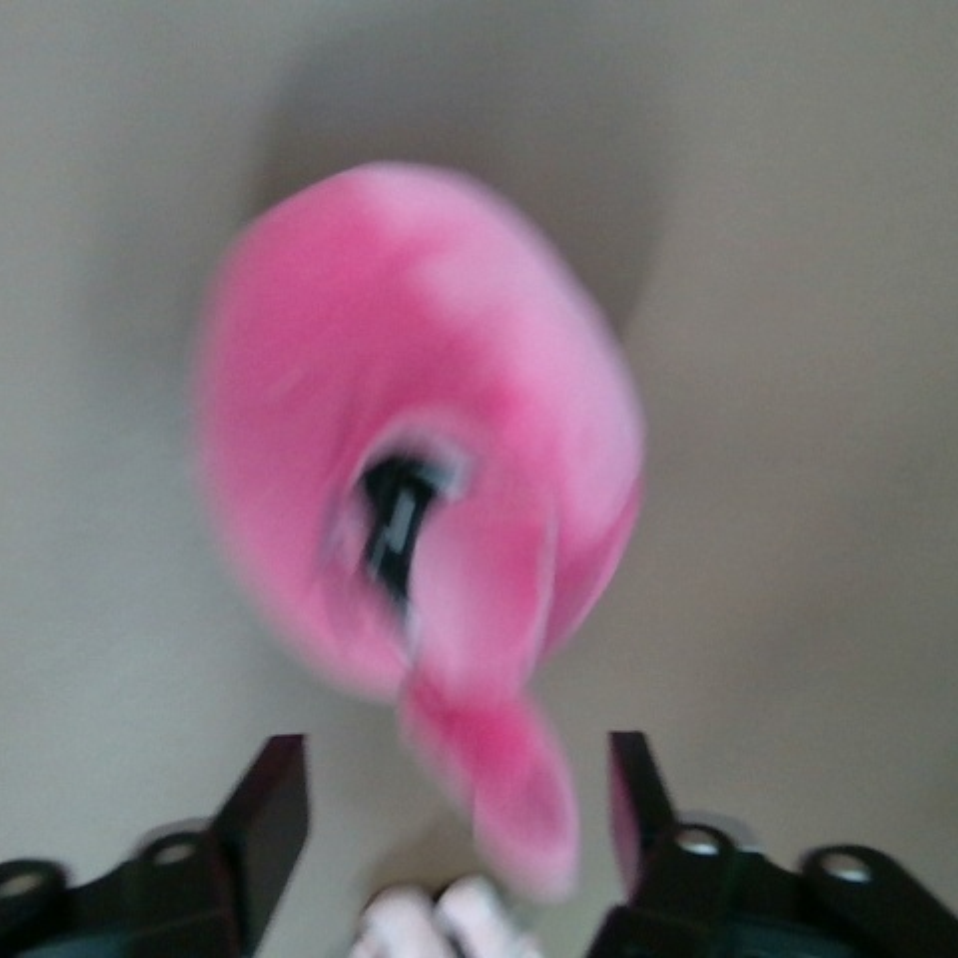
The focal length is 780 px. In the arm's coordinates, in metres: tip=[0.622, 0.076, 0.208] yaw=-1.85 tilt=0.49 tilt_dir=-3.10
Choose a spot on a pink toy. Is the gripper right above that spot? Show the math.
Pink toy: pixel (420, 414)
Spot straight below the gripper: (413, 474)
Error right in the image: about 0.005 m
Error up in the image: about 0.016 m
Image right, in the arm's axes = (cos(yaw), sin(yaw)) = (cos(-1.85), sin(-1.85)) = (-0.276, -0.961)
Image up, in the arm's axes = (-sin(yaw), cos(yaw)) = (0.961, -0.276)
Move = error right * image right + error up * image up = 0.005 * (-0.276, -0.961) + 0.016 * (0.961, -0.276) = (0.014, -0.009) m
Target = tip + move = (0.622, 0.076) + (0.014, -0.009) = (0.636, 0.067) m
Length of the move = sqrt(0.014^2 + (-0.009)^2) = 0.017 m
Lined up (within 0.02 m)? 0.017 < 0.02, so yes
